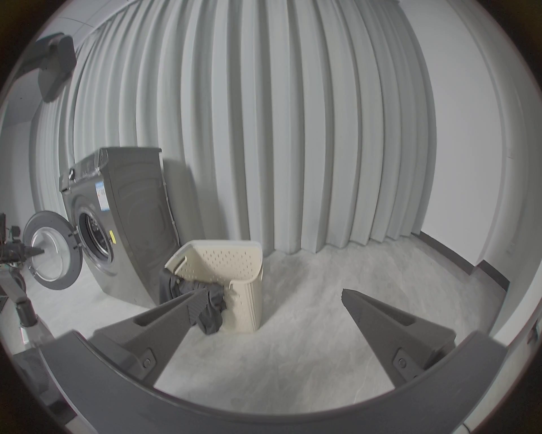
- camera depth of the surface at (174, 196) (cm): 88.4
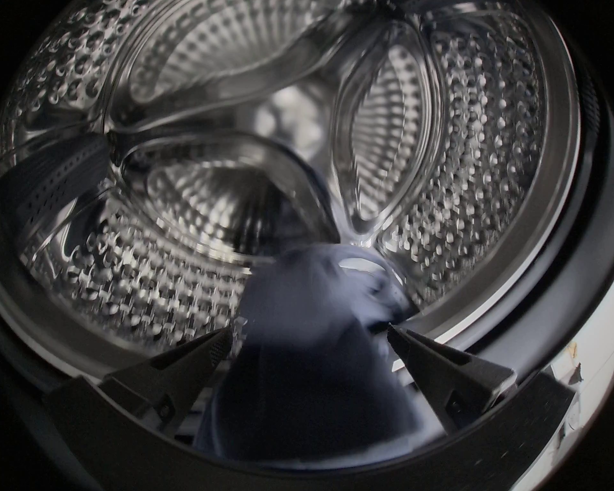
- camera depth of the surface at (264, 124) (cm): 16.7
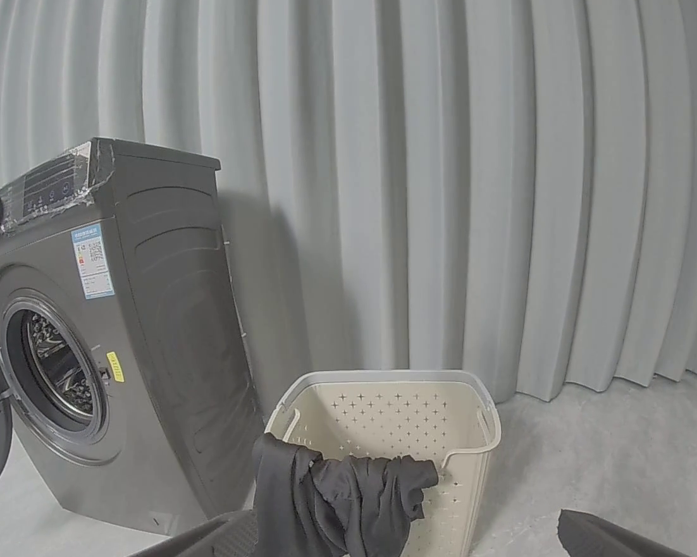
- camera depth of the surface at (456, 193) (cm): 91.2
